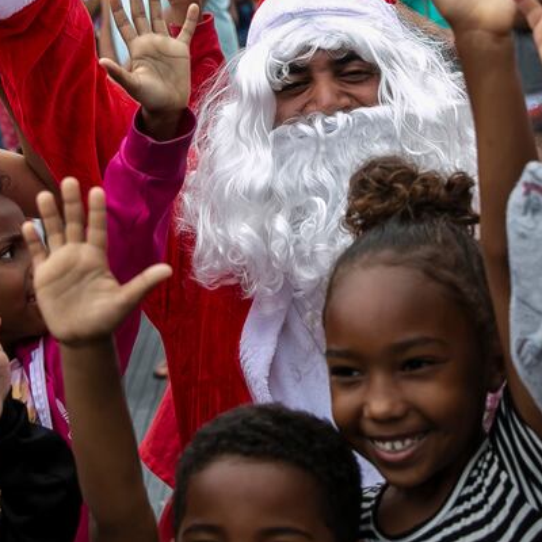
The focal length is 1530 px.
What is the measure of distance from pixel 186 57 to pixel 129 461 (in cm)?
88

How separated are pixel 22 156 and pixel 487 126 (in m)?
1.76

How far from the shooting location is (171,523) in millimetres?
2475

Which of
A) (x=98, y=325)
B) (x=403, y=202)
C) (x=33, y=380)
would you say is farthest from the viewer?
(x=33, y=380)

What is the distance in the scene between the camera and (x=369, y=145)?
3036mm

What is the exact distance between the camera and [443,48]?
11.2ft

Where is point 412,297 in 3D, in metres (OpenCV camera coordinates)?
(0.20, 0.04, 2.19)

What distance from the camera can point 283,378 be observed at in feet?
9.41

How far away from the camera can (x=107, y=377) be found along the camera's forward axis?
2.09 meters

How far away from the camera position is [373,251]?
2.28 m

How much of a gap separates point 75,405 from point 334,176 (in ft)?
3.45

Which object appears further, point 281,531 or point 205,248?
point 205,248

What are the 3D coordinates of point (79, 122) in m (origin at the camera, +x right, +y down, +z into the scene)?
(-0.40, -0.31, 3.21)

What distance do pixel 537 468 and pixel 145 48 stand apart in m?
1.06

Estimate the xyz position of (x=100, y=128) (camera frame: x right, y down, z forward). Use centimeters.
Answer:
(-36, -30, 327)

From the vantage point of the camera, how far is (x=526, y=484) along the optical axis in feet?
7.11

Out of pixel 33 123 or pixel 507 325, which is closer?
pixel 507 325

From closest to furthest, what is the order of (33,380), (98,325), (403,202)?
(98,325) < (403,202) < (33,380)

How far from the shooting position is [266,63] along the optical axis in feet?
10.1

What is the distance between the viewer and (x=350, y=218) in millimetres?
2565

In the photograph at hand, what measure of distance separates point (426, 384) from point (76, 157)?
128 cm

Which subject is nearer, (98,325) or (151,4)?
(98,325)

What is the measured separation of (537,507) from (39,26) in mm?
1525
